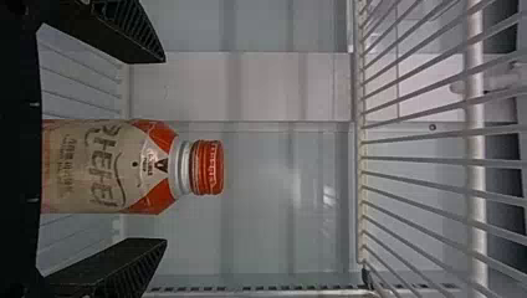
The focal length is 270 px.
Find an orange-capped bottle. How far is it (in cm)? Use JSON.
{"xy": [121, 167], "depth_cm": 15.4}
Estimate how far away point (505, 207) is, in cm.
33.6
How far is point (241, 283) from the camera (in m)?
0.309
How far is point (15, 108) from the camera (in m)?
0.070
